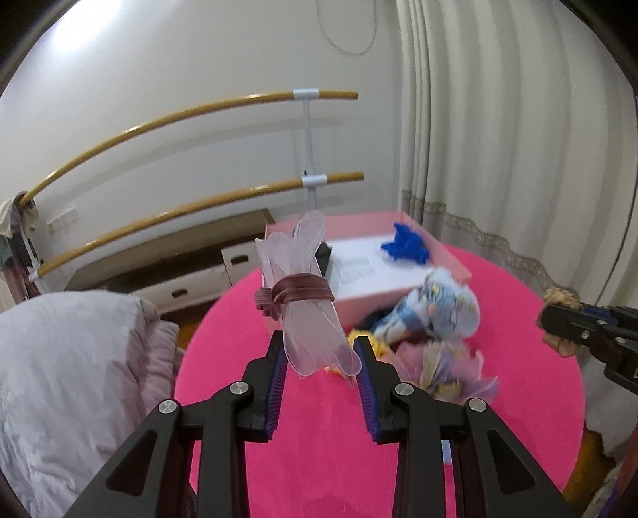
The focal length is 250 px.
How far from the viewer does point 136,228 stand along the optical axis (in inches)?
39.20

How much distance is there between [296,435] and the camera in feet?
0.78

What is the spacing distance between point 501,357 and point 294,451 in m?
0.31

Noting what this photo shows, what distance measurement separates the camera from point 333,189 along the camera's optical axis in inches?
65.56

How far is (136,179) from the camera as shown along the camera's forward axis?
3.620 ft

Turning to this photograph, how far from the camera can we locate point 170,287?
49.54 inches

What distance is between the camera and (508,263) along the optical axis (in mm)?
1022

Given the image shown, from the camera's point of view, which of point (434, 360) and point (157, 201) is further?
point (157, 201)

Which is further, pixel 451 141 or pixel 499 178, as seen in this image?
pixel 451 141

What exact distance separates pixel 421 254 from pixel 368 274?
0.11m

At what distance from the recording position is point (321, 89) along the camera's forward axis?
121.0 cm

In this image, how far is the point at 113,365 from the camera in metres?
0.34

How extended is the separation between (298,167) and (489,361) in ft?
4.91

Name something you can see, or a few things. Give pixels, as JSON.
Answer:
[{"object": "mauve band", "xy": [297, 293]}]

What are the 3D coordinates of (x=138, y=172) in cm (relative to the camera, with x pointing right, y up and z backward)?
(-106.4, 63.7, -108.6)

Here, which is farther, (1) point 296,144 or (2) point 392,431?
(1) point 296,144

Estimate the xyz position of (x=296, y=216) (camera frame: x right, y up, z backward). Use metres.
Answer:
(-0.158, 0.445, -1.671)

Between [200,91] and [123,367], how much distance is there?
54.72 inches
